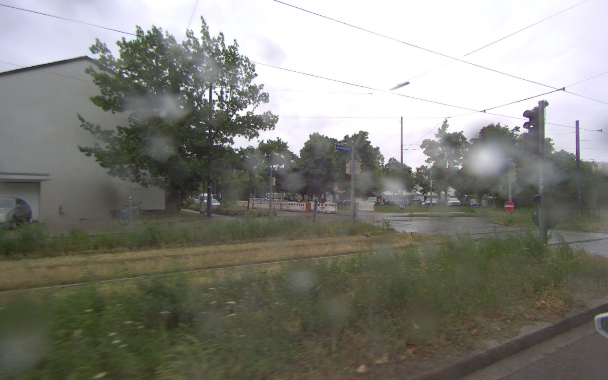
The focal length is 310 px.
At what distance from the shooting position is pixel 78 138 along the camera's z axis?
24209 mm

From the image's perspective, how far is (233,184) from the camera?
7624cm

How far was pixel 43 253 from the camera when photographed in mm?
7988

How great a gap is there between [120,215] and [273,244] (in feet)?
50.5

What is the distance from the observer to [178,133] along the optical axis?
18.1 m

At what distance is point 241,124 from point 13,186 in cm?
1538

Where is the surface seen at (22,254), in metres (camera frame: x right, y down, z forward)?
(-6.87, 1.52, 7.69)

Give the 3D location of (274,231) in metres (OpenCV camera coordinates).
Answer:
(-1.10, 1.50, 11.85)

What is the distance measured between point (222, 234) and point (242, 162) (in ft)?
37.4

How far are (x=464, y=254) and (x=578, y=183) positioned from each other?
49924 mm

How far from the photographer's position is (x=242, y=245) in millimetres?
9147

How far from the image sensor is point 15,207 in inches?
587

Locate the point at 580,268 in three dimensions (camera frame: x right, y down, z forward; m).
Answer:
(4.75, 1.29, 5.33)

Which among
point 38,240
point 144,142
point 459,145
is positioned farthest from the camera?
point 459,145

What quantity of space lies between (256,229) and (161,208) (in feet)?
62.1

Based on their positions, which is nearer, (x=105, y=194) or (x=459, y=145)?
(x=105, y=194)

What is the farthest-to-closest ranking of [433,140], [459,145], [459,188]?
1. [459,188]
2. [433,140]
3. [459,145]

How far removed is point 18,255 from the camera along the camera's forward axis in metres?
7.60

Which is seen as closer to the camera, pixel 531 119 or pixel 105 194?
pixel 531 119

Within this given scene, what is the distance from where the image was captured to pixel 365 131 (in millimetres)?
37736

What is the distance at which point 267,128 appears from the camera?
84.4ft

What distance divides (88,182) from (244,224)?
13.9 m
